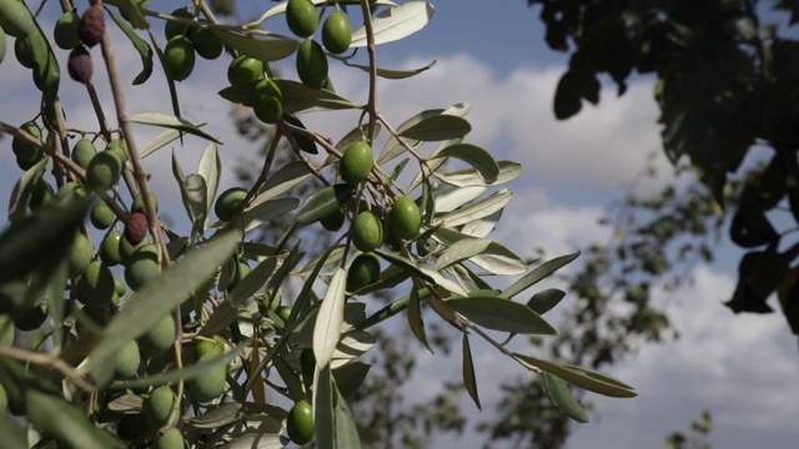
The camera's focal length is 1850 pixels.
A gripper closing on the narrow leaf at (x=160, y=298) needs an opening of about 11 mm.
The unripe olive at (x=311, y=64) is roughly 13 mm across.
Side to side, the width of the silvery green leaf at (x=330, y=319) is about 10 mm.
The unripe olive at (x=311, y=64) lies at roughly 808 mm from the camera.
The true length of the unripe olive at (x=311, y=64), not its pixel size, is 21 mm.
